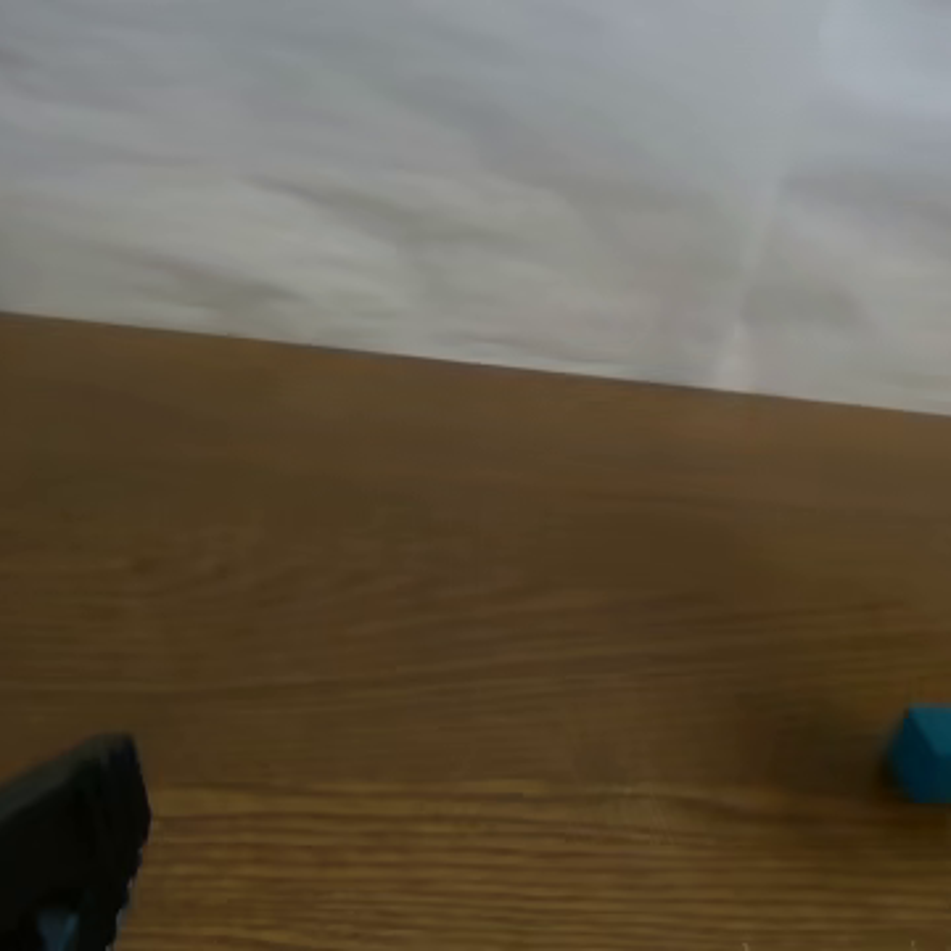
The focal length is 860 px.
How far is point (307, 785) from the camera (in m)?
0.30
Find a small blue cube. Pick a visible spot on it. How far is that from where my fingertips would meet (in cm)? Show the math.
Where the fingertips would meet: at (548, 794), depth ≈ 9.6 cm
Small blue cube: at (939, 748), depth ≈ 33.2 cm
Ahead = object depth - fingertip depth = 33.2 - 9.6 = 23.6 cm
Right of the fingertips ≈ 15.3 cm
Down from the fingertips ≈ 7.0 cm
Total distance = √(ahead² + right² + down²) = √(23.6² + 15.3² + 7.0²) = 29.0 cm
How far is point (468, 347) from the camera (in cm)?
63.1
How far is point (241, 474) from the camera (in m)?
0.46
